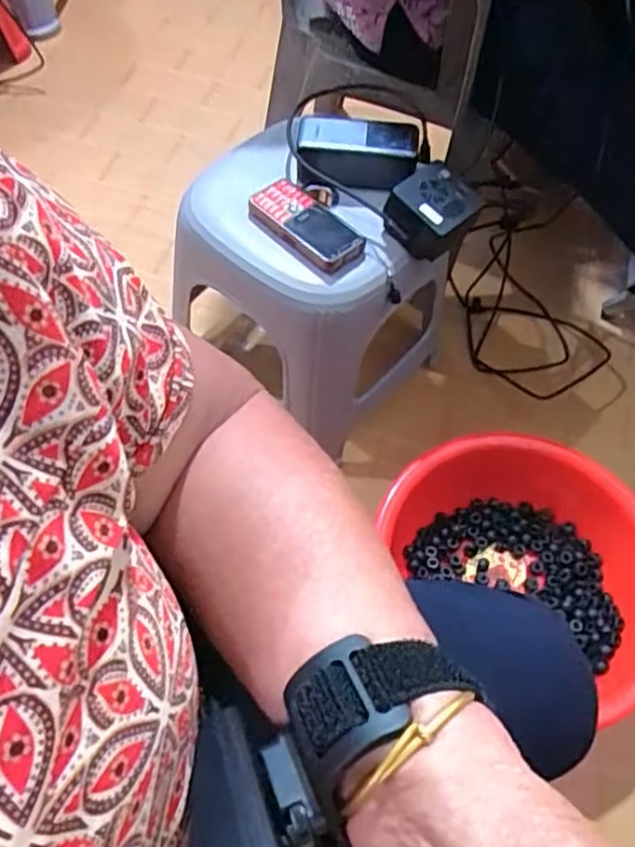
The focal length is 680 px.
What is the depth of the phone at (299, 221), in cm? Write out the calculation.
Opposite edges: (260, 189), (352, 261)
Real size across the view ≈ 12.4 cm
Size in pixels = √((352 - 260)² + (261 - 189)²) = 117 px
Depth = focal length · real size / size in pixels = 680 · 12.4 / 117 = 72.1 cm
